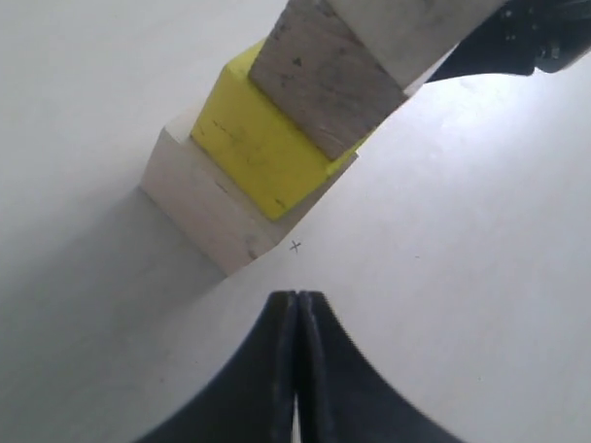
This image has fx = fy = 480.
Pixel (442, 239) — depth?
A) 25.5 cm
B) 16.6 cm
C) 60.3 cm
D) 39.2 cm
D

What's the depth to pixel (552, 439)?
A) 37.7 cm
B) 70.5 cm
A

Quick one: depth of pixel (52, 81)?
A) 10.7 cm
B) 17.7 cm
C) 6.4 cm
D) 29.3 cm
D

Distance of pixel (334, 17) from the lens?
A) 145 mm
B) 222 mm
A

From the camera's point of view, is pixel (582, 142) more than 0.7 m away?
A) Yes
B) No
B

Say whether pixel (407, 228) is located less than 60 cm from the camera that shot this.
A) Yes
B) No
A

